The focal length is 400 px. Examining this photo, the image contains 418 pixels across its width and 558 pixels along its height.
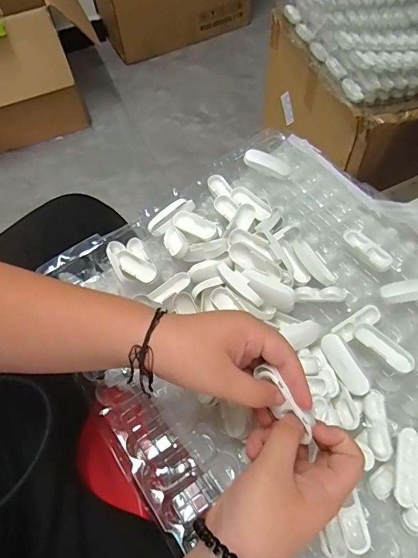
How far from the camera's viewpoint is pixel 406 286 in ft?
1.439

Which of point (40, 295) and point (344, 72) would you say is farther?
point (344, 72)

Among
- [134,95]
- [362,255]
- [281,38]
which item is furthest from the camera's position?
[134,95]

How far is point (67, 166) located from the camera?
1.457 metres

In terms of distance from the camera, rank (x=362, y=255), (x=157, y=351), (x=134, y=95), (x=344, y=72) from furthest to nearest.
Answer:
(x=134, y=95) → (x=344, y=72) → (x=362, y=255) → (x=157, y=351)

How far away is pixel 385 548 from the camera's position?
33.7cm

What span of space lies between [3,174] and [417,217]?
1.475 meters

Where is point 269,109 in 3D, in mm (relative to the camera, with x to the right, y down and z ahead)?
(176, -495, 1166)

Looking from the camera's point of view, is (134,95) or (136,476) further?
(134,95)

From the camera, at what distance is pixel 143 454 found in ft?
1.276

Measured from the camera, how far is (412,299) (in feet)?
1.424

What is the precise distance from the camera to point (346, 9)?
93.0 centimetres

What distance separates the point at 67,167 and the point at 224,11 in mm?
997

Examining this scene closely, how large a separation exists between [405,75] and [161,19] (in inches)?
51.82

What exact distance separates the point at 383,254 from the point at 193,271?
0.729ft

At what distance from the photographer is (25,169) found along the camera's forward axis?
1.487 m

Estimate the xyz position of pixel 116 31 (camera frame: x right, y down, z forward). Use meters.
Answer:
(-0.415, -1.105, 1.785)

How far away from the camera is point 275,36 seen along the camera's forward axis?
1.042 metres

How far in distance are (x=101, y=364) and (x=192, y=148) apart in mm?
1271

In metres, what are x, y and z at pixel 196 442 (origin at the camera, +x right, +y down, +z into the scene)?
(-0.013, 0.161, 0.392)

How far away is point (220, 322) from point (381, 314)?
0.755 ft

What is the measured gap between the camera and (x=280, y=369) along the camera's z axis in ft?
1.021

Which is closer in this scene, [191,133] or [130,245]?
[130,245]
